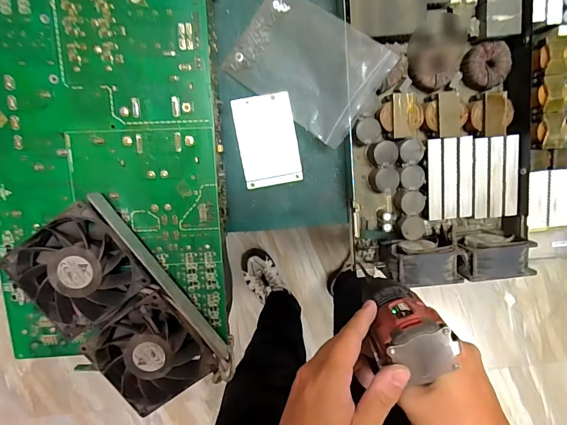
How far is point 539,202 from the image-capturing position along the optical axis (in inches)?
17.99

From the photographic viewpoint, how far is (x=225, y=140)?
0.461 m

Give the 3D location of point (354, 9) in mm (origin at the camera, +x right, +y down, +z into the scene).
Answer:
(78, -221, 407)

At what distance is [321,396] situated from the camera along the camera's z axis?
287mm

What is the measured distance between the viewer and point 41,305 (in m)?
0.326

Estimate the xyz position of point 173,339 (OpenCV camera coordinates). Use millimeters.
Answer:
(-102, 118, 348)

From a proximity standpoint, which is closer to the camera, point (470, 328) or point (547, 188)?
point (547, 188)

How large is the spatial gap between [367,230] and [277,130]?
0.564 feet

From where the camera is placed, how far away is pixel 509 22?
0.421m

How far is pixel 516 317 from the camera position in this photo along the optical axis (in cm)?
132.1

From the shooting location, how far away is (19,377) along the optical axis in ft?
4.217

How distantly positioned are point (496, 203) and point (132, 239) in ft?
1.365

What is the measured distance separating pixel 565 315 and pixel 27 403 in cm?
190.8

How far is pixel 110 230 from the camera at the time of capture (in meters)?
0.321

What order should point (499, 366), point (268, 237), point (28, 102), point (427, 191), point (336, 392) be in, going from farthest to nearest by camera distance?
1. point (499, 366)
2. point (268, 237)
3. point (427, 191)
4. point (28, 102)
5. point (336, 392)

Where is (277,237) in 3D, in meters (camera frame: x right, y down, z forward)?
(-0.021, 0.081, 1.238)

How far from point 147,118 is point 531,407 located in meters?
1.678

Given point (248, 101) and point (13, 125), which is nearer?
point (13, 125)

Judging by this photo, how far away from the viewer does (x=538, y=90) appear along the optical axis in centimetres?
43.8

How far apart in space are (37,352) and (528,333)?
1499 mm

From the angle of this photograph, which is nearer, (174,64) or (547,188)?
(174,64)

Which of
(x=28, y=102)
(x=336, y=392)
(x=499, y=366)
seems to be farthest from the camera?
(x=499, y=366)

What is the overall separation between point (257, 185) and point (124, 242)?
0.188m
